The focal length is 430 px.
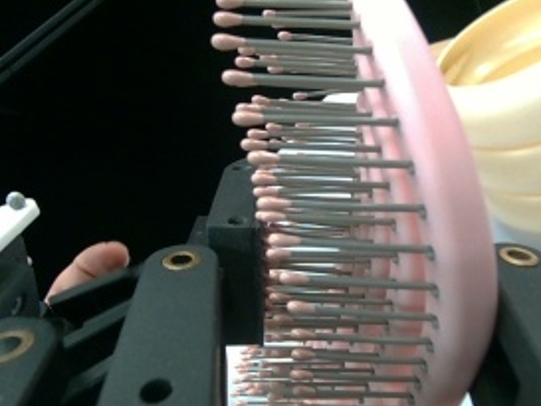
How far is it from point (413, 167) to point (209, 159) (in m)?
1.18

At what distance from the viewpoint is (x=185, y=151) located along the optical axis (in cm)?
119.0

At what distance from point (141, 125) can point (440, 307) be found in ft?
3.77

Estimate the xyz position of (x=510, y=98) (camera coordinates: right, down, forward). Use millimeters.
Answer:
(101, -44, 175)

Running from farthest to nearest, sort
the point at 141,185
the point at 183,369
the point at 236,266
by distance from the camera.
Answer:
the point at 141,185 > the point at 236,266 > the point at 183,369

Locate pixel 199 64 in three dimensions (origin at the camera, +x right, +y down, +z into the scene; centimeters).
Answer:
(-18.8, -36.8, 115.2)

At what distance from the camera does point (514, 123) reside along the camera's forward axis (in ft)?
0.59

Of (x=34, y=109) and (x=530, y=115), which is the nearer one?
(x=530, y=115)

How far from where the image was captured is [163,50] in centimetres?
110.9

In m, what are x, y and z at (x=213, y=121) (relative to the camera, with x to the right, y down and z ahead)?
(-0.157, -0.225, 1.203)

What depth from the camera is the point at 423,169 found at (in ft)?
0.20

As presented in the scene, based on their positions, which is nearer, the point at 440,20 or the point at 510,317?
the point at 510,317

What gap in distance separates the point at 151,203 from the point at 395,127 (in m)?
1.17

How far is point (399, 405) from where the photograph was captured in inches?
3.19

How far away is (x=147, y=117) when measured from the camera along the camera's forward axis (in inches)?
44.64

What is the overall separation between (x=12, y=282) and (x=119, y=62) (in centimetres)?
102.5

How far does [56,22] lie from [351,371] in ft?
3.62

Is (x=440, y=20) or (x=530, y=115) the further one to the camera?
(x=440, y=20)

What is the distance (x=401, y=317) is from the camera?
6.9cm

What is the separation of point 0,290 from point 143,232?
1.07 metres

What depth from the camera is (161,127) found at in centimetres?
115.2

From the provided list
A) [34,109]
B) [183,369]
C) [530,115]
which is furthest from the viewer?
[34,109]

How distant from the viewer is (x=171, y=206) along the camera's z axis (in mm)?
1208
